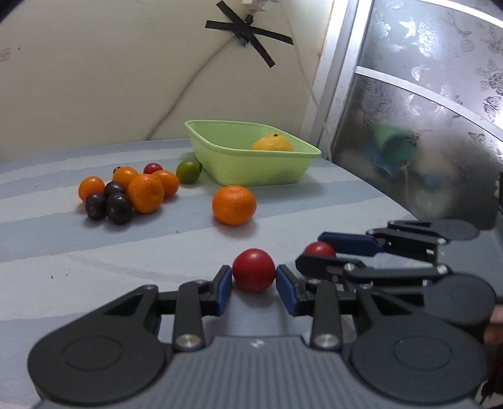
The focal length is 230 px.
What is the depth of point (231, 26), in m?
0.37
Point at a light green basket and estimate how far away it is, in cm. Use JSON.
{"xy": [233, 168], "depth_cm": 27.4}
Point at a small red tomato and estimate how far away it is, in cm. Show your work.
Pixel: (254, 270)
Opposite edges: (242, 252), (266, 289)
Size in pixels = sqrt((266 - 242)**2 + (289 - 252)**2) = 44 px
Real size ~ 3.0 cm
Depth = focal length * real size / size in pixels = 230 * 3.0 / 44 = 15.7 cm
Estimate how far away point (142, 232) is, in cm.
19.3
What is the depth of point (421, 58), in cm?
35.7
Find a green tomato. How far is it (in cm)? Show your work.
Pixel: (189, 169)
Opposite edges: (175, 171), (201, 171)
Size in pixels = 201 - 175 = 26 px
Real size ~ 3.2 cm
Depth = focal length * real size / size in pixels = 230 * 3.2 / 26 = 28.3 cm
